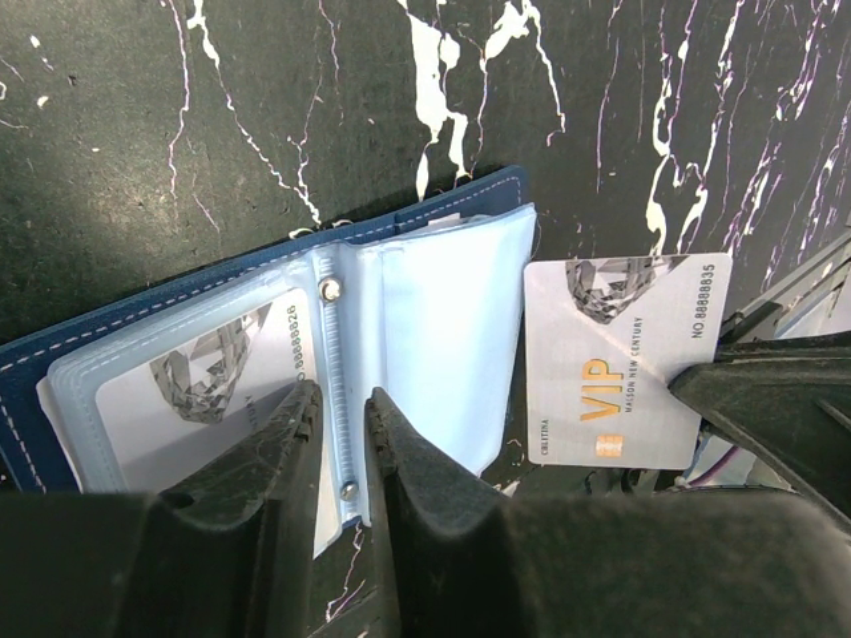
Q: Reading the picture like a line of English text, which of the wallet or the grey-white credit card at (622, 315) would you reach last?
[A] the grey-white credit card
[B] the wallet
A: A
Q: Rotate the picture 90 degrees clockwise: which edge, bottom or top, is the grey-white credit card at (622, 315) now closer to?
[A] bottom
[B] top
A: A
